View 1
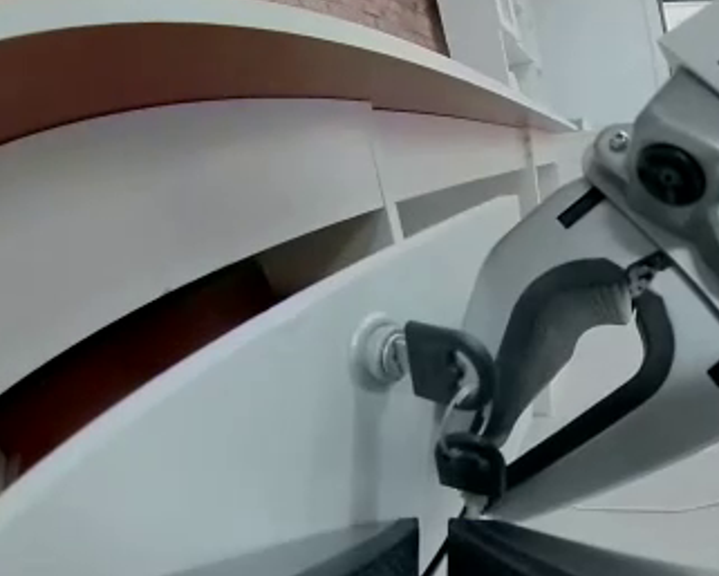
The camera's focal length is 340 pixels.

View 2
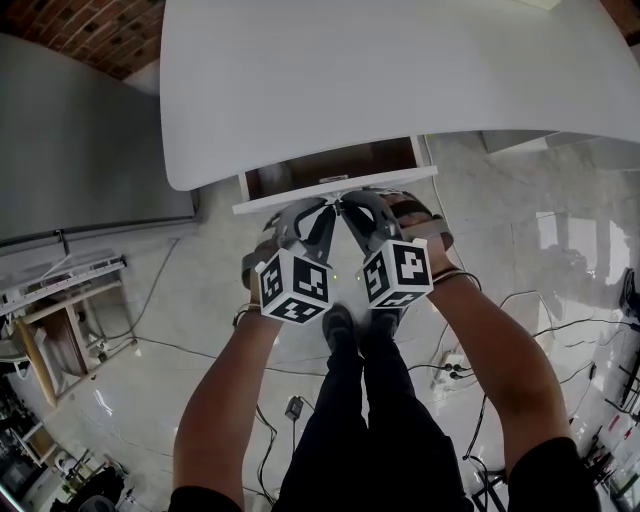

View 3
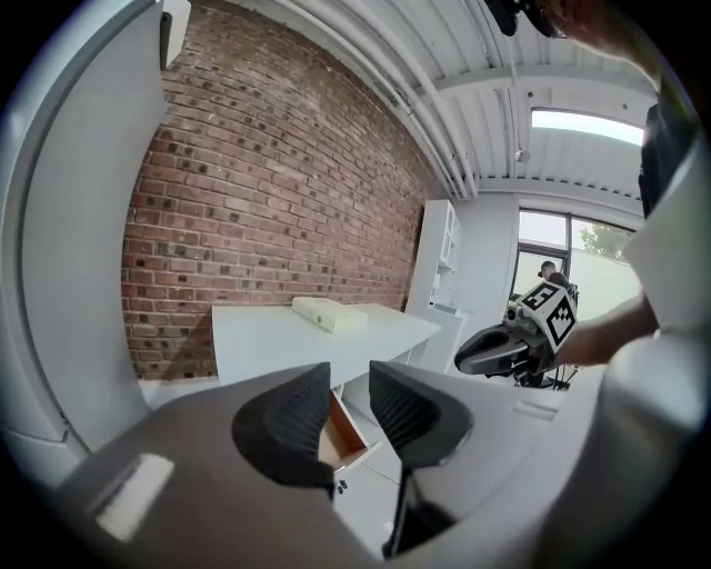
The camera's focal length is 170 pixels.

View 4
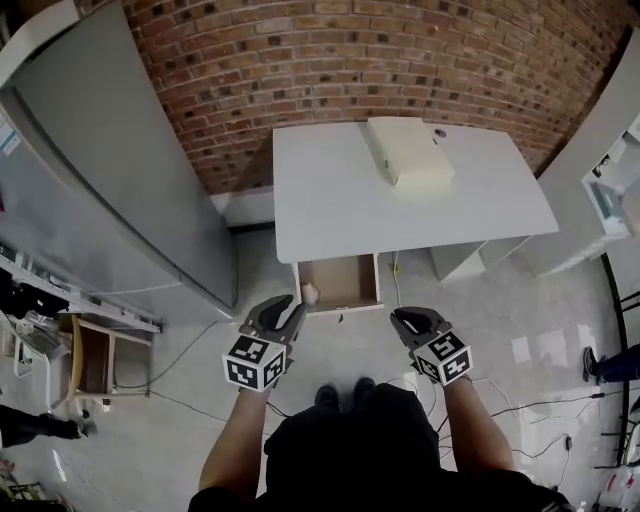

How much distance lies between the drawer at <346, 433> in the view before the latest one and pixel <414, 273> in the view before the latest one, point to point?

165.3 cm

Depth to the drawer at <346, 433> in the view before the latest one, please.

41.9 cm

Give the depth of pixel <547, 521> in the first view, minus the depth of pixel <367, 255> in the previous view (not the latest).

-78.6 cm

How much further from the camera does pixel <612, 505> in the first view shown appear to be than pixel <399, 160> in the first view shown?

17.6 cm

